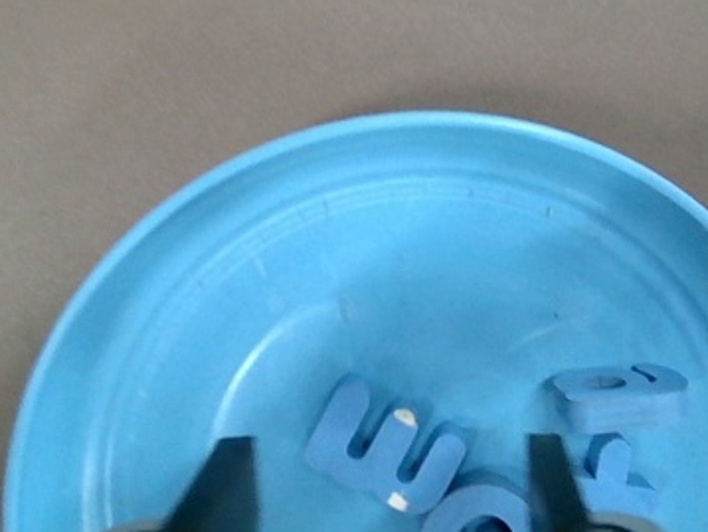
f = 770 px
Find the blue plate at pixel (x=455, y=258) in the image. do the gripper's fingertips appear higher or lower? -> lower
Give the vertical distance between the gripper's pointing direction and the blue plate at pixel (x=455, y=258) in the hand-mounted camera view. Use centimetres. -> up: 3.9 cm
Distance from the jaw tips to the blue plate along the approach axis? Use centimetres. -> 3.5 cm
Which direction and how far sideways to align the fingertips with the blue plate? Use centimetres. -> right: 1.5 cm
